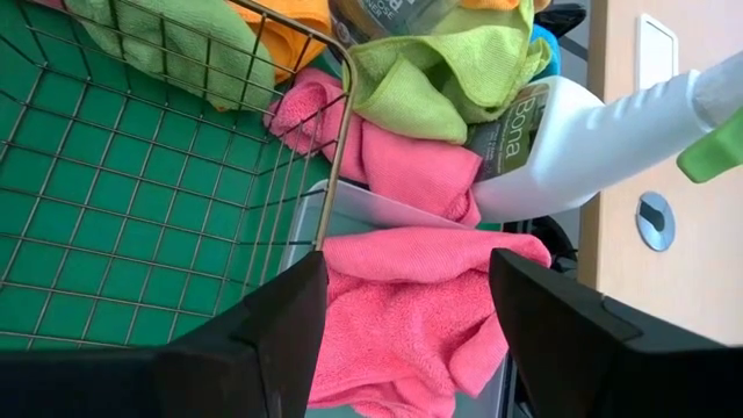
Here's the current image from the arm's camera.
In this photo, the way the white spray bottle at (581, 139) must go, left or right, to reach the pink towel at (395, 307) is left.
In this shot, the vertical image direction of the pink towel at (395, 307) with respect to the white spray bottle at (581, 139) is down.
